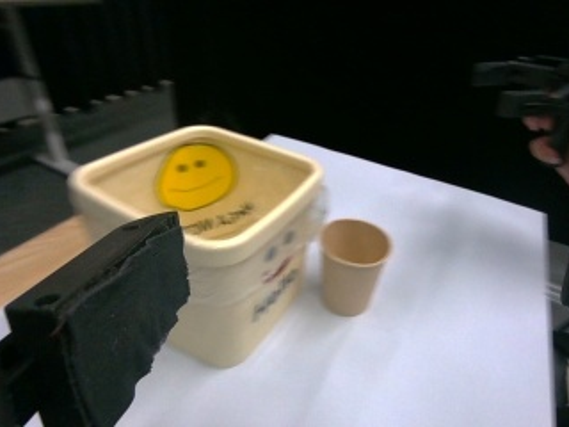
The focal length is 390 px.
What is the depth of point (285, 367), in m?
0.350
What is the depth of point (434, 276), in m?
0.473
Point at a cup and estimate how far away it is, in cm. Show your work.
Pixel: (354, 242)
Edge pixels: (355, 219), (355, 314)
Size in the image = 314 - 219 = 95 px
True size ≈ 9.8 cm
Distance from the camera = focal length * true size / size in the image = 390 * 9.8 / 95 = 40.2 cm
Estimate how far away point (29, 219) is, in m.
1.468
